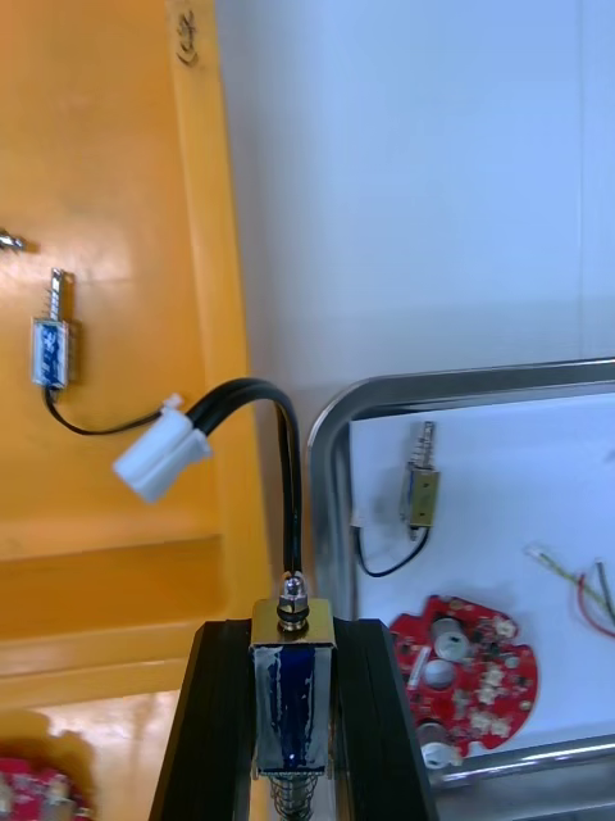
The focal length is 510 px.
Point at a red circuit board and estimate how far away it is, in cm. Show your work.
Pixel: (496, 685)
Edges: (449, 599), (492, 749)
Size in pixels = sqrt((492 - 449)**2 + (749 - 599)**2) = 156 px
True size ~ 9.0 cm
Distance from the camera = focal length * true size / size in pixels = 510 * 9.0 / 156 = 29.4 cm
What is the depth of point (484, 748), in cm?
28.9
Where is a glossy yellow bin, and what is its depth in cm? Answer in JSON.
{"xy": [115, 149], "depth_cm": 22.9}
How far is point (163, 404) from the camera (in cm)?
24.8
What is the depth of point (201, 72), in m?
0.169
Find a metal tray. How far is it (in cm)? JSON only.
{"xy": [537, 783], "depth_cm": 28.3}
